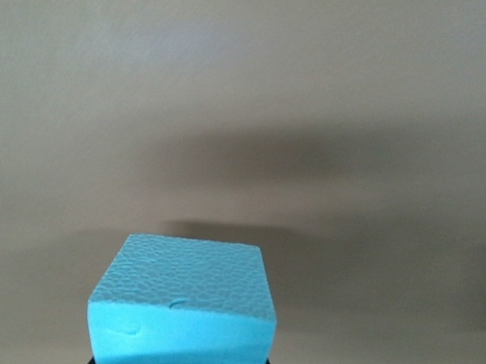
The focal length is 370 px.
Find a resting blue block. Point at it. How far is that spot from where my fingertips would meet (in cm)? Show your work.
Where the fingertips would meet: at (186, 350), depth ≈ 16.4 cm
Resting blue block: at (182, 314), depth ≈ 11.8 cm
Forward = object depth − fingertip depth = 11.8 − 16.4 = -4.6 cm
Right of the fingertips ≈ 0.2 cm
Down from the fingertips ≈ -2.8 cm
Straight-line distance = √(forward² + right² + down²) = √((-4.6)² + 0.2² + (-2.8)²) = 5.4 cm
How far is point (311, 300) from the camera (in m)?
0.237
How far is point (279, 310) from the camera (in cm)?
24.0
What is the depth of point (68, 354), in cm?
25.6
